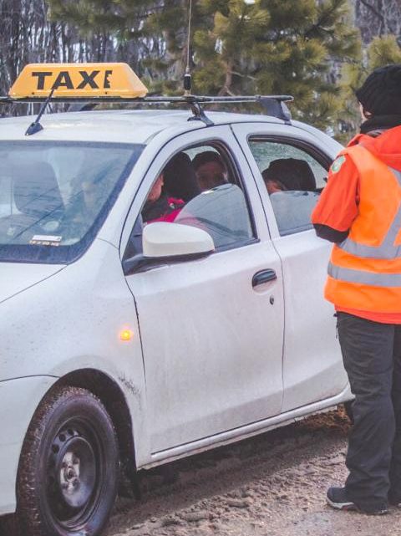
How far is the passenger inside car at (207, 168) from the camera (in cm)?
1080.4
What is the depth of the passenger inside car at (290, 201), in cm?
1132.1
